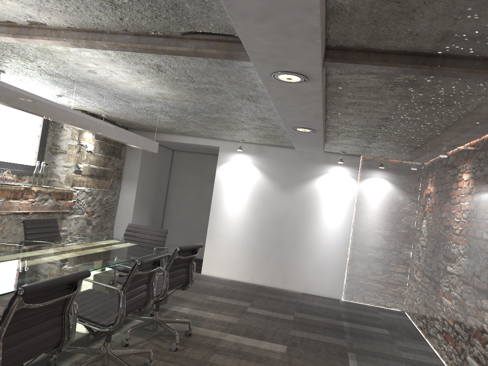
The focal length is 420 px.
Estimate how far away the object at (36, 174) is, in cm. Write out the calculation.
Opposite edges: (38, 160), (34, 186)
Physical size ≈ 30.5 cm
Apparent size = √((38 − 34)² + (186 − 160)²) = 26 px
Distance from the camera = focal length × physical size ÷ apparent size = 420 × 30.5 ÷ 26 = 492.7 cm
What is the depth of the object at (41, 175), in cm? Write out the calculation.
Opposite edges: (43, 161), (40, 186)
Physical size ≈ 30.1 cm
Apparent size = √((43 − 40)² + (186 − 161)²) = 25 px
Distance from the camera = focal length × physical size ÷ apparent size = 420 × 30.1 ÷ 25 = 505.7 cm
